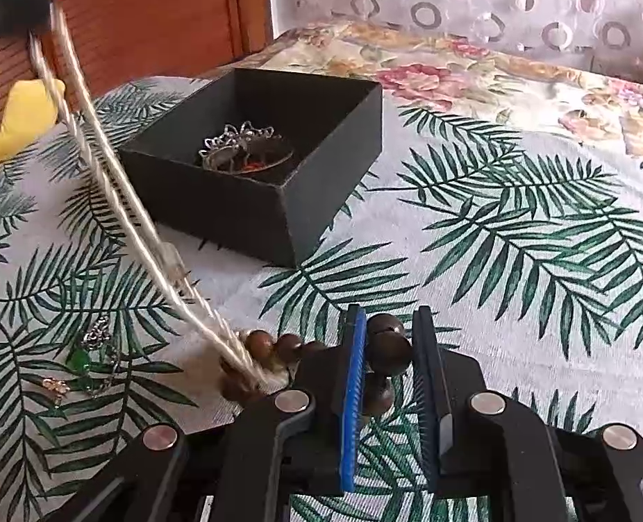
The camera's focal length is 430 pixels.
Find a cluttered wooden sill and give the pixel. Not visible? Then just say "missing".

missing

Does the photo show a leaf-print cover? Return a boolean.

true

